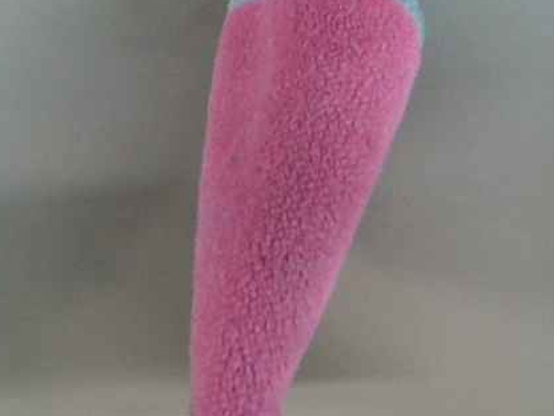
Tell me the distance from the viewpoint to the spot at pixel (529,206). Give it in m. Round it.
about 0.25 meters
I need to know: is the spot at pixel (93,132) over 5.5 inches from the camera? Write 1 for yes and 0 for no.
1
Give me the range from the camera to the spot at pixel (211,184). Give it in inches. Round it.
about 8 inches
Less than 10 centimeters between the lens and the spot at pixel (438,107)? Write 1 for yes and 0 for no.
0
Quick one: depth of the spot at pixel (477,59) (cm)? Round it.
about 22 centimeters
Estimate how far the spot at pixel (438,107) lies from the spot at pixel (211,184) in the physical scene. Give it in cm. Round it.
about 11 centimeters
